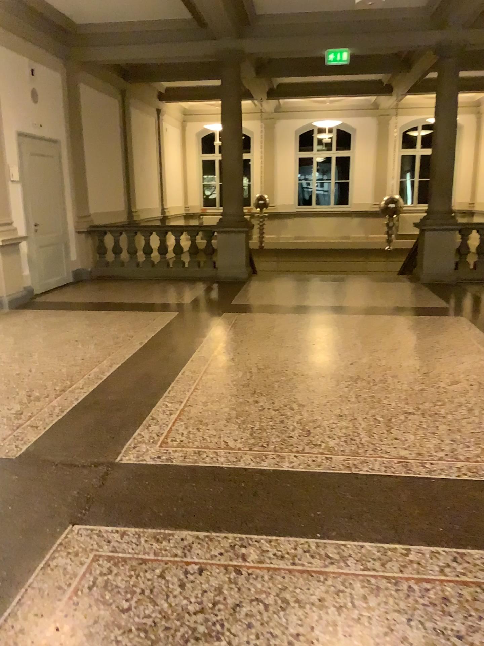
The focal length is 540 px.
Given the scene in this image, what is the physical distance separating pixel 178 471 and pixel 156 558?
64 centimetres

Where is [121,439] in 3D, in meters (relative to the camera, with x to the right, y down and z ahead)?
(-0.69, 0.71, 3.10)

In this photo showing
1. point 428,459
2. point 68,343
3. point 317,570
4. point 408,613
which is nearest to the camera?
point 408,613

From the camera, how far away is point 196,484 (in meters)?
2.58

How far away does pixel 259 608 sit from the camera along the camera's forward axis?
71.8 inches

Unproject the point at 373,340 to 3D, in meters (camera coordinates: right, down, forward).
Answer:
(1.17, 0.22, 4.76)

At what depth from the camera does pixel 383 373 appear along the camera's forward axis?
4.08 m

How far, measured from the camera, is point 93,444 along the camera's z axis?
9.96 feet

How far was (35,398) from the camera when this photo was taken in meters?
3.72

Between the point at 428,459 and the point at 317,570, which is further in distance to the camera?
the point at 428,459

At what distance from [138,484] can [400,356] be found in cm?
262

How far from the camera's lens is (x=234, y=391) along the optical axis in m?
3.81

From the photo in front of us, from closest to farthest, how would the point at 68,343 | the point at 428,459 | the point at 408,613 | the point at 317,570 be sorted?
the point at 408,613 → the point at 317,570 → the point at 428,459 → the point at 68,343

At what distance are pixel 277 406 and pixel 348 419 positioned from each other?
0.48 m

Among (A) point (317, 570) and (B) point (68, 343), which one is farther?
(B) point (68, 343)

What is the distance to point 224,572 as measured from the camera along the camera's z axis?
2.00 m

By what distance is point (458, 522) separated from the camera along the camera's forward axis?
2252mm

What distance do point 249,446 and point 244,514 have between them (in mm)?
669

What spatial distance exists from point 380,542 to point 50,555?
1.30m

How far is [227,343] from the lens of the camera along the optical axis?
4.81m

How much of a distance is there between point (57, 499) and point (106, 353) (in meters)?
2.25

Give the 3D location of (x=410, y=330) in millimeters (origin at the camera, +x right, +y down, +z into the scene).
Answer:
(1580, 136, 4992)
